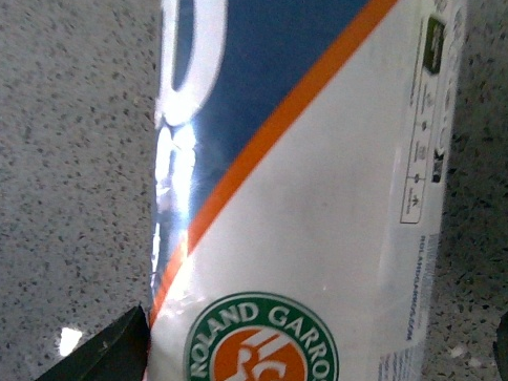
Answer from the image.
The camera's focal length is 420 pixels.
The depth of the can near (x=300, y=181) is 7.6 centimeters.
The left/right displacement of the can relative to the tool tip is 0.4 centimeters to the left.
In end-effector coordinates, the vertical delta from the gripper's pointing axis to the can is 3.9 centimeters up.
